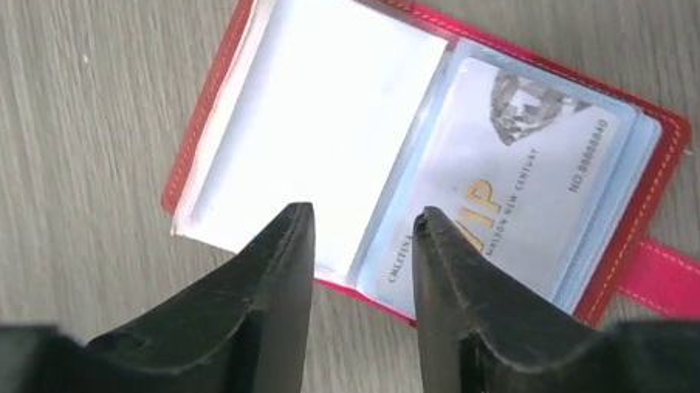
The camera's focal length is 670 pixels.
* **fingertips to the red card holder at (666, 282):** 0.129 m
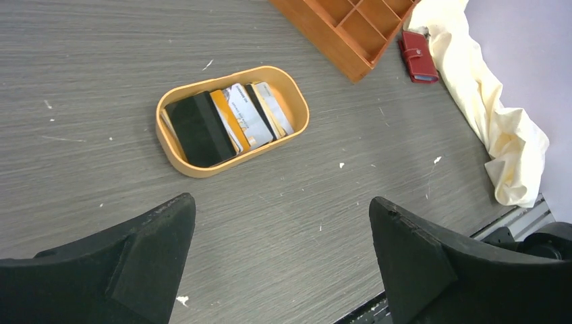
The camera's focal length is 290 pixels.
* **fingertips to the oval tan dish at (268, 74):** 0.286 m
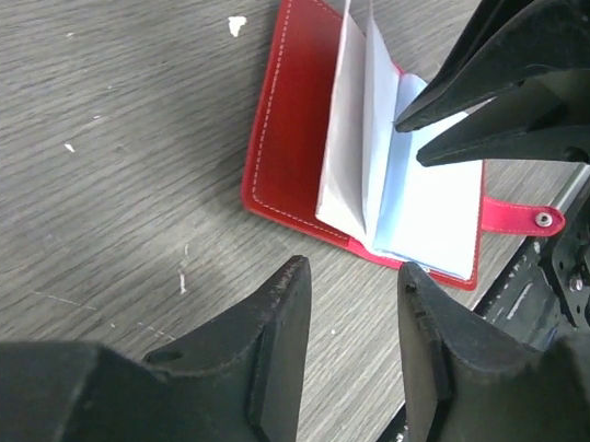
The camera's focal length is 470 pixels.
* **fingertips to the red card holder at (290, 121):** 0.071 m
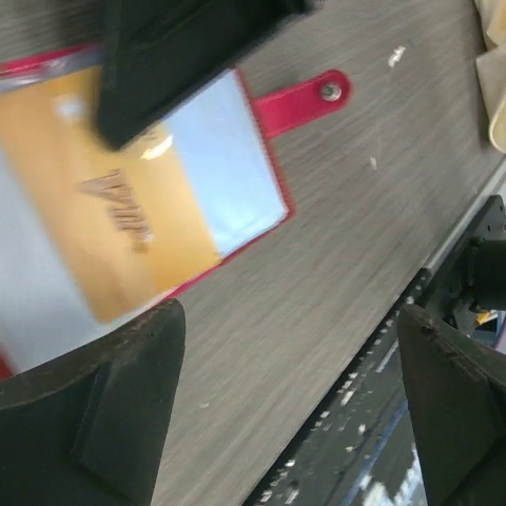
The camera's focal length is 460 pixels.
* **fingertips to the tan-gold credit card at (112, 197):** 0.079 m
